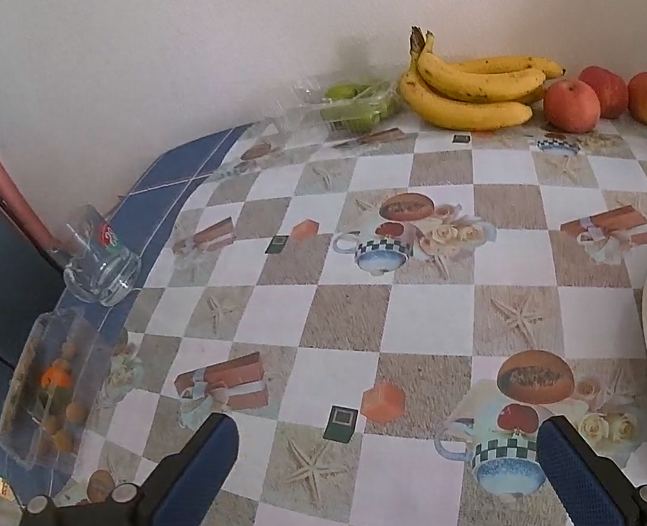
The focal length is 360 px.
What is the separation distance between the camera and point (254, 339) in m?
0.304

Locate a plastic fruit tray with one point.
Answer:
(49, 390)

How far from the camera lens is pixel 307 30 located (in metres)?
0.501

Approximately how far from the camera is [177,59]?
1.917 ft

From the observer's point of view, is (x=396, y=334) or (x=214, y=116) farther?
(x=214, y=116)

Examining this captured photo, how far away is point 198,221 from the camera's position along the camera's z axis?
1.508 feet

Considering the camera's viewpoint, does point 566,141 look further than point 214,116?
No

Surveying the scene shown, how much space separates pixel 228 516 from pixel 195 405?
0.101 m

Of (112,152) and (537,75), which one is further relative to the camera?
(112,152)

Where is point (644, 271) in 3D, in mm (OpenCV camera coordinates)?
(258, -2, 210)

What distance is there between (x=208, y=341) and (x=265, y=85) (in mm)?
474

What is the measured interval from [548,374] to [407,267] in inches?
5.68

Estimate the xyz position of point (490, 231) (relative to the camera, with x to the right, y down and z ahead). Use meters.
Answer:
(0.144, -0.030, 0.292)

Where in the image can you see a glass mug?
(102,261)

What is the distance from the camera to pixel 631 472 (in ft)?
0.428

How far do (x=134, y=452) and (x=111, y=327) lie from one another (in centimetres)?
18.5

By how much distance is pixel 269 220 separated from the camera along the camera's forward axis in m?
0.408

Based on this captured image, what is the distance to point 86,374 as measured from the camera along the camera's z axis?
0.330m

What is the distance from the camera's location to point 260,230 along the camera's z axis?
402 mm
